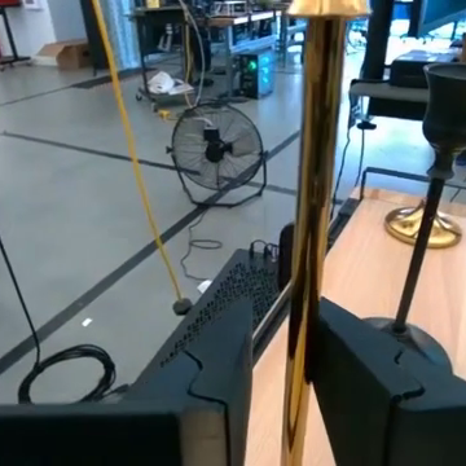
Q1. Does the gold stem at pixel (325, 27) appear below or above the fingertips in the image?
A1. Above

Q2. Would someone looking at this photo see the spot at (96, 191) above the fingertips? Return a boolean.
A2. True

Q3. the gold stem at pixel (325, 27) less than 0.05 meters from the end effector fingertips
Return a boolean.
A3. False

